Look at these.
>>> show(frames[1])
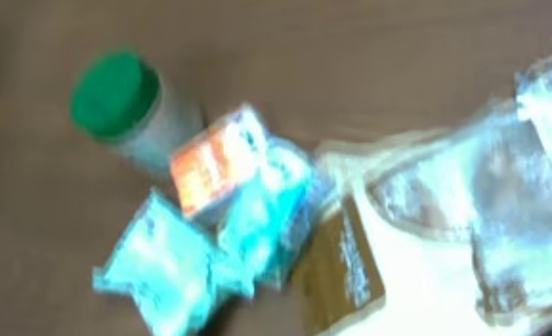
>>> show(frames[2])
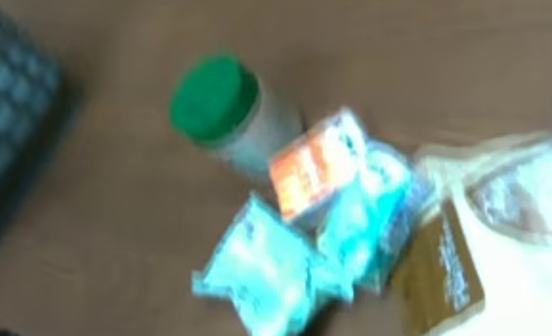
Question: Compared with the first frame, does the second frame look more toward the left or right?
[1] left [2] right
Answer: 1

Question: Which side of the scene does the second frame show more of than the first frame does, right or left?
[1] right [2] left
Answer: 2

